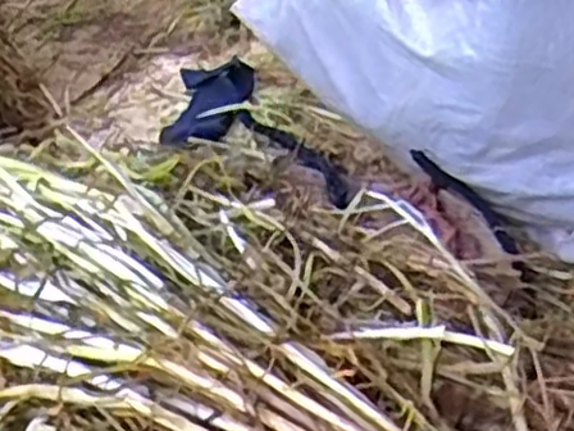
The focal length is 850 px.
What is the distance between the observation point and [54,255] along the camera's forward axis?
485 mm

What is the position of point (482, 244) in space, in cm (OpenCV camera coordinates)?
(18.9, 2.8, 83.5)

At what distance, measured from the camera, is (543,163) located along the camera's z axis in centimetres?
76.9

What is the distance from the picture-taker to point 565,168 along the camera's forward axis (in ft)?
2.526

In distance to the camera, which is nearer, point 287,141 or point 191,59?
point 287,141

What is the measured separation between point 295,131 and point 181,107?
16.4 cm

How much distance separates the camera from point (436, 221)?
84.4 centimetres

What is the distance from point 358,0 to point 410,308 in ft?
1.218

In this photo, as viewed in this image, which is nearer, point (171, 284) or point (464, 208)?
point (171, 284)

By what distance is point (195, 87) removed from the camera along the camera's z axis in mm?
1054

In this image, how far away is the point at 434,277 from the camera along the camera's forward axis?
2.037 feet

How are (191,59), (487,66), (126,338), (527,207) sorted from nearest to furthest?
1. (126,338)
2. (487,66)
3. (527,207)
4. (191,59)

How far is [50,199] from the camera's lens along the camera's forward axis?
0.547 metres

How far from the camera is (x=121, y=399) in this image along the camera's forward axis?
43.2cm

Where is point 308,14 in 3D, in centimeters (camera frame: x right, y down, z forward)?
(2.2, -21.2, 90.7)

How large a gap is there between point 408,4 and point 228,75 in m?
0.320

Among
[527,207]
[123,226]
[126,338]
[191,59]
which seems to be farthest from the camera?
[191,59]

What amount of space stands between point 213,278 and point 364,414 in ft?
0.379

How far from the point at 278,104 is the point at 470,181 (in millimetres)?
277

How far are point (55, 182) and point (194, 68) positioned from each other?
58.3cm

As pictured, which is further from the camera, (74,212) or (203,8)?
(203,8)

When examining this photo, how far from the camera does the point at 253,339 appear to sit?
46.0 centimetres

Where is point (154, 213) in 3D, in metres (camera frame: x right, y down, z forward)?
(-0.083, -0.001, 0.529)
